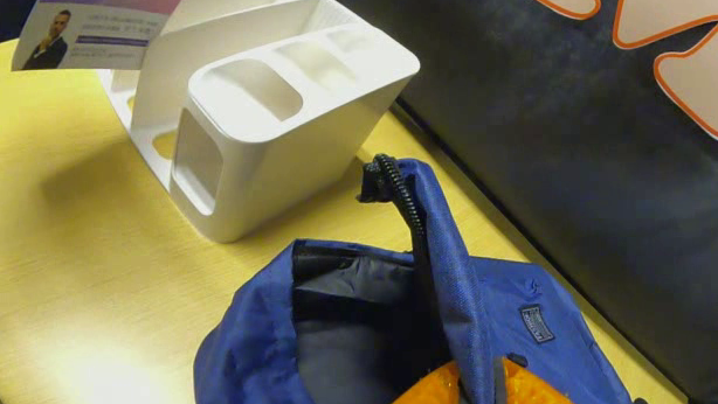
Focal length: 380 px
[request] Need the camera-distance difference: the black cloth wall @ (556,155) minus the spot at (698,200).
[reply] 13.4 cm
[request] the depth at the bookshelf @ (263,108)?
[reply] 30.1 cm
[request] For this image, determine the depth of the spot at (276,232).
[reply] 37.1 cm
[request] between the spot at (299,131) and the spot at (547,143) which is further from camera
[reply] The spot at (547,143)
